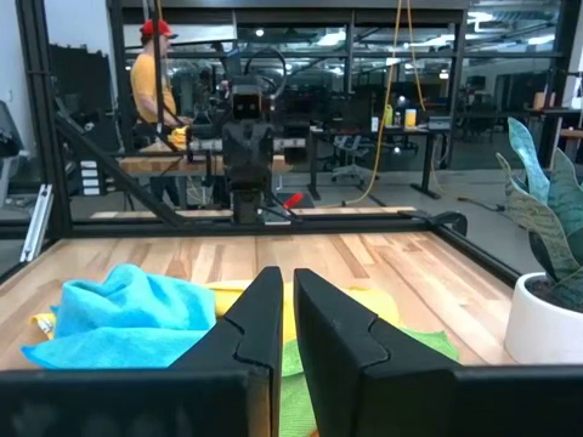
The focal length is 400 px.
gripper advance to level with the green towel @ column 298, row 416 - 0.147 m
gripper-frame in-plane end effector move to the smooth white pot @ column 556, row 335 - right: 0.257 m, then down: 0.169 m
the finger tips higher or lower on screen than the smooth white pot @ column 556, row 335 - higher
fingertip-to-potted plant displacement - right: 0.264 m, then down: 0.146 m, then forward: 0.194 m
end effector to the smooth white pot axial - 0.198 m
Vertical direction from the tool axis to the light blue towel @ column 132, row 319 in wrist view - down
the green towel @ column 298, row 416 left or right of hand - right
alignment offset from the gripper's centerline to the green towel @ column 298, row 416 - right: 0.021 m, then down: 0.209 m
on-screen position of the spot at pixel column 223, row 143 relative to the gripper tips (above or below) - above
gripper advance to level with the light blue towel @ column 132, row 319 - 0.226 m
